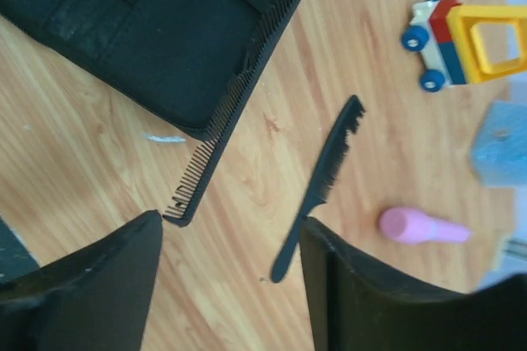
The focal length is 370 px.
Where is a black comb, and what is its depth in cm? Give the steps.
Location: (331, 158)
Edge pixels: (278, 282), (357, 98)
Size in the image = √((357 − 278)² + (282 − 98)²) = 200 px
True size ≈ 20.3 cm
Depth = focal length × true size ÷ size in the image = 370 × 20.3 ÷ 200 = 37.6 cm
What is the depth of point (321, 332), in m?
0.103
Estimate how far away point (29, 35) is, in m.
0.200
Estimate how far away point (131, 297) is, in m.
0.108
